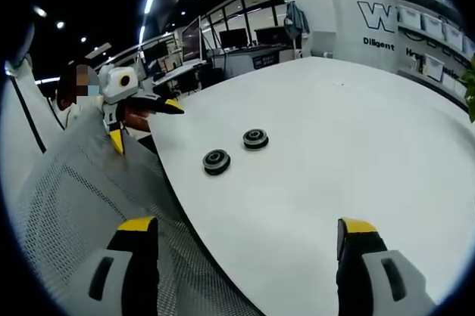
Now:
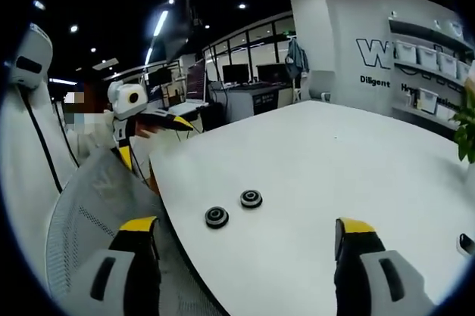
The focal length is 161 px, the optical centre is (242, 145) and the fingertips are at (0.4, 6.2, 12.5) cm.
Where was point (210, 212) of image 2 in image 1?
[209, 155]
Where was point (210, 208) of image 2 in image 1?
[209, 152]
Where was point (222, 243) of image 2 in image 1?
[222, 191]
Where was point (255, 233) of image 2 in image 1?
[259, 178]
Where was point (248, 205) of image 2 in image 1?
[251, 144]
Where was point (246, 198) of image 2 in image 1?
[250, 137]
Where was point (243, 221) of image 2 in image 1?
[246, 164]
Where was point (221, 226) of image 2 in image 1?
[221, 171]
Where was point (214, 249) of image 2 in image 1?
[214, 199]
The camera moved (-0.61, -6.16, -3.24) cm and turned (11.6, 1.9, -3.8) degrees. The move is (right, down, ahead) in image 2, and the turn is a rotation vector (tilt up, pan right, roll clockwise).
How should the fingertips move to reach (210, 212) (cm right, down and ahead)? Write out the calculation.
Match in image 1: (209, 155)
Lens distortion: too large to triangulate
Depth ≈ 28.6 cm
Right of the camera ≈ -6.1 cm
Down from the camera ≈ 12.8 cm
Offset = (right, down, depth) − fingertips = (-6.1, 12.8, 28.6) − (0.4, 6.2, 12.5) = (-6.5, 6.6, 16.1) cm
If I closed now, would that point be between the fingertips? no
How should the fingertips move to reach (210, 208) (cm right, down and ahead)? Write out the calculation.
Match in image 1: (209, 152)
Lens distortion: too large to triangulate
Depth ≈ 29.2 cm
Right of the camera ≈ -6.2 cm
Down from the camera ≈ 12.2 cm
Offset = (right, down, depth) − fingertips = (-6.2, 12.2, 29.2) − (0.4, 6.2, 12.5) = (-6.6, 6.0, 16.7) cm
If I closed now, would that point be between the fingertips? no
